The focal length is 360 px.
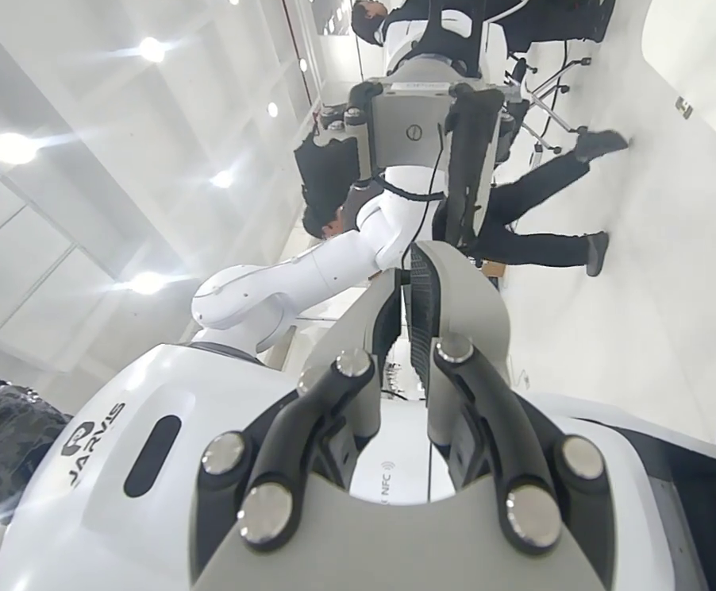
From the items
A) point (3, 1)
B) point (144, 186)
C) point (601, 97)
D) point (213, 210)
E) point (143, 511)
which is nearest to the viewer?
point (143, 511)

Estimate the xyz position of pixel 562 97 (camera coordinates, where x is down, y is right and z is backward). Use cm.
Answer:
(-162.9, 168.2, -254.7)

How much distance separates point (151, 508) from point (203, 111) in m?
5.369

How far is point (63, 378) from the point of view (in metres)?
4.058

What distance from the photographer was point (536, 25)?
6.789ft

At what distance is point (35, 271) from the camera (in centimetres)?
370.1

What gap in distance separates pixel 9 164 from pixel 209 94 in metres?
2.282

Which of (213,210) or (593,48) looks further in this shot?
(213,210)

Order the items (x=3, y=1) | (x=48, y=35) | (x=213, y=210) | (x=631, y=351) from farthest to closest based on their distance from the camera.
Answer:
(x=213, y=210) > (x=48, y=35) > (x=3, y=1) > (x=631, y=351)

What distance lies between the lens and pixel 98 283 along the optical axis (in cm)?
415.2

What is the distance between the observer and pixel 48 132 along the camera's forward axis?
3.539 m

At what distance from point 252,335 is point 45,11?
15.043ft

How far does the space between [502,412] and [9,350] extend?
15.547 ft

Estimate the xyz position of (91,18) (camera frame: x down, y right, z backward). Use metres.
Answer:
(-2.719, -2.558, -3.597)

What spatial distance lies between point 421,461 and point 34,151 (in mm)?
4529

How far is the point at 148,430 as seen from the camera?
0.393 meters

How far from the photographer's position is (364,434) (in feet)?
0.301

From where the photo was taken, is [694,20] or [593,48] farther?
[593,48]

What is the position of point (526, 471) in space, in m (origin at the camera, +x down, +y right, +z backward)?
(0.032, 0.031, -0.064)

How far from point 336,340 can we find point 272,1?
7142mm

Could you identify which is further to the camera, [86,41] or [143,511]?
[86,41]

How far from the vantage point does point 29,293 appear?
12.118 ft

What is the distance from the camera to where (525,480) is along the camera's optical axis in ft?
0.206
